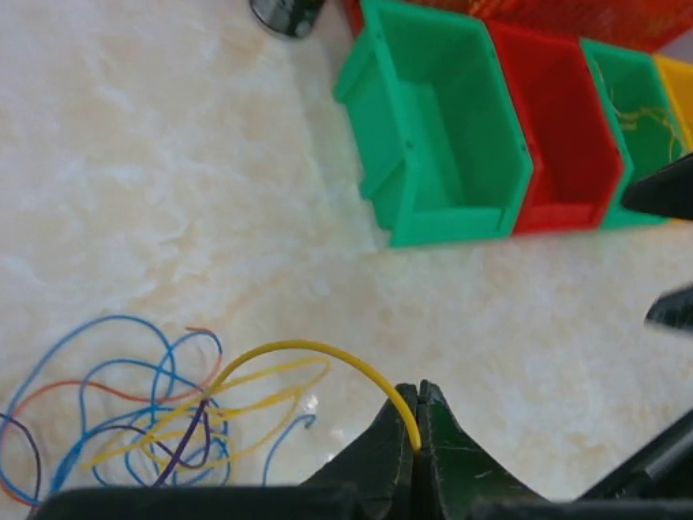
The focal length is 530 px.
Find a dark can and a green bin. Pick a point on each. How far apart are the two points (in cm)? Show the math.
Dark can: pixel (291, 19), depth ≈ 41.9 cm
Green bin: pixel (422, 88), depth ≈ 50.1 cm
Gap in the image plane ≈ 10.7 cm
Depth gap = 50.1 - 41.9 = 8.2 cm
Straight-line distance = √(gap in the image plane² + depth gap²) = √(10.7² + 8.2²) = 13.5 cm
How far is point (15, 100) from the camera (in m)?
0.329
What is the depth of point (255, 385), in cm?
35.6
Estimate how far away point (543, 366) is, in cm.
48.9
